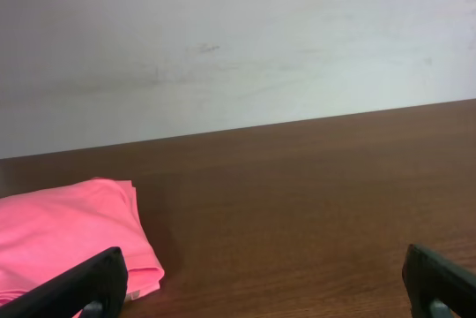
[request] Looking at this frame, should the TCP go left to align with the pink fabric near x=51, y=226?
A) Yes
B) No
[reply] A
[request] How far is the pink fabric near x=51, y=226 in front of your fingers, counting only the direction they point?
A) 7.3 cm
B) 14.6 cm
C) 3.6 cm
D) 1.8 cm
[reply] B
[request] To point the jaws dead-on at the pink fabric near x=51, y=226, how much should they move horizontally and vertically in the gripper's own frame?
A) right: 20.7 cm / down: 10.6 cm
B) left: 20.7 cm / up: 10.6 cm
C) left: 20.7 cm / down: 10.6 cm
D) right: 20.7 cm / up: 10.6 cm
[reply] C
